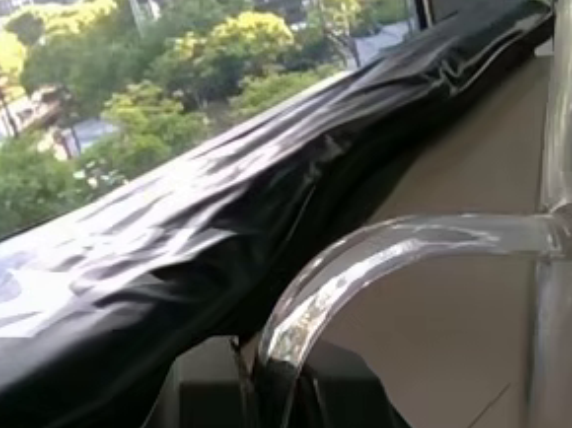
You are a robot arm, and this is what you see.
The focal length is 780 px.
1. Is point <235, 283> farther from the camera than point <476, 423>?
Yes
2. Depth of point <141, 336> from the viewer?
279 mm
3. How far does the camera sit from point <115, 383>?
264 mm
